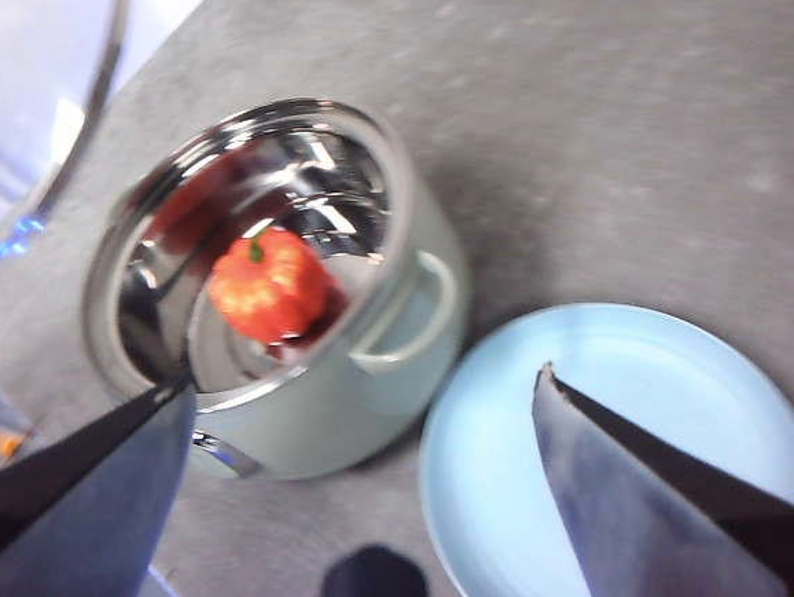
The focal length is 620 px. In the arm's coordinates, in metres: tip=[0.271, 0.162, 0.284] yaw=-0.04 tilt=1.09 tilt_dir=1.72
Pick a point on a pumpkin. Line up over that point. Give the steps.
Pumpkin: at (269, 285)
Going straight down, the gripper lands: below the picture
Gap right in the picture ≈ -0.124 m
Gap up in the picture ≈ 0.180 m
Picture right, in the arm's axes = (cos(yaw), sin(yaw)) = (cos(-0.04), sin(-0.04)) = (0.999, -0.040)
Picture up, in the arm's axes = (-sin(yaw), cos(yaw)) = (0.040, 0.999)
Move = gap right × picture right + gap up × picture up = -0.124 × (0.999, -0.040) + 0.180 × (0.040, 0.999) = (-0.117, 0.185) m
Target = tip + move = (0.271, 0.162) + (-0.117, 0.185) = (0.154, 0.347) m
Length of the move = √((-0.117)² + 0.185²) = 0.219 m
Lined up before the move (within 0.02 m)? 0.219 ≥ 0.02, so no
